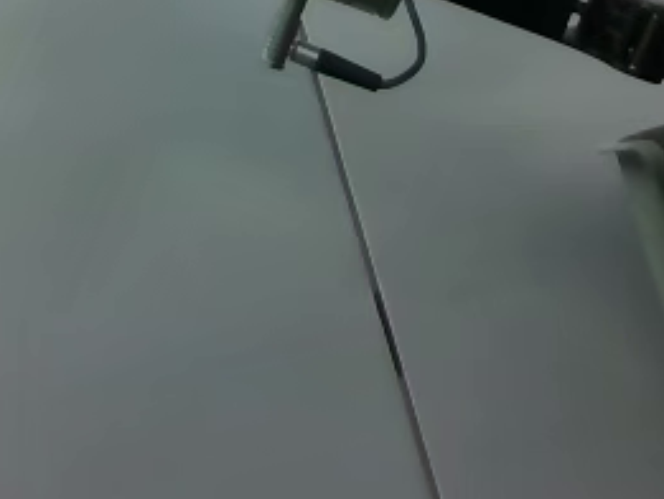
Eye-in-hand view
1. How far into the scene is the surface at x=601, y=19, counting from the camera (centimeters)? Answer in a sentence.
From the look of it, the surface at x=601, y=19 is 53.0 cm from the camera.
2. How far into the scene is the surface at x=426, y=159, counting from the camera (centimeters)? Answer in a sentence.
From the look of it, the surface at x=426, y=159 is 70.0 cm from the camera.
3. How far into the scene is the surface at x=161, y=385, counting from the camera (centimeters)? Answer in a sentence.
From the look of it, the surface at x=161, y=385 is 67.7 cm from the camera.
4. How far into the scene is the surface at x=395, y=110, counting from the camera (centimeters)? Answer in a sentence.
From the look of it, the surface at x=395, y=110 is 69.5 cm from the camera.
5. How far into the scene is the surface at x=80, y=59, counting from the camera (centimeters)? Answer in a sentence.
From the look of it, the surface at x=80, y=59 is 65.9 cm from the camera.
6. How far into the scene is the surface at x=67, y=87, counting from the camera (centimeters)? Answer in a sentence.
From the look of it, the surface at x=67, y=87 is 65.9 cm from the camera.
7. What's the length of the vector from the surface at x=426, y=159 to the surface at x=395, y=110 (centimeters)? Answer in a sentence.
Measured in 3D, the distance from the surface at x=426, y=159 to the surface at x=395, y=110 is 2.6 cm.
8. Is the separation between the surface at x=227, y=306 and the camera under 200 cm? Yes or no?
Yes.
